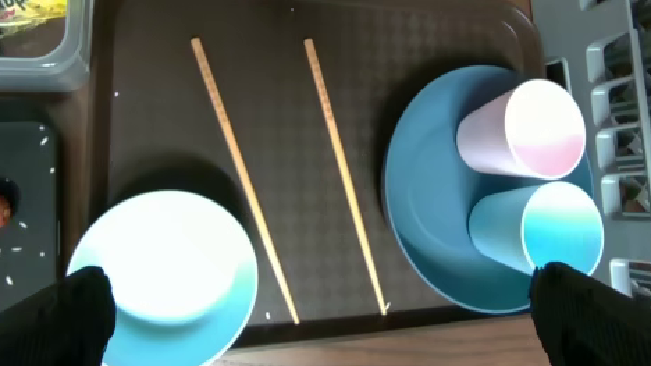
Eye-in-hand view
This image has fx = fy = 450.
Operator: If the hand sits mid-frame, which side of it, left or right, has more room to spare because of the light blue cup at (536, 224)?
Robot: left
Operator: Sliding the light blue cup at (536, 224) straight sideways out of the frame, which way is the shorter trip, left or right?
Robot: right
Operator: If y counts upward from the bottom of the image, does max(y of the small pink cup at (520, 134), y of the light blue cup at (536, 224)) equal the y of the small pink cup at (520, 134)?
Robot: yes
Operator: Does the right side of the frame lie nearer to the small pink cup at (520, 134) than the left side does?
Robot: yes
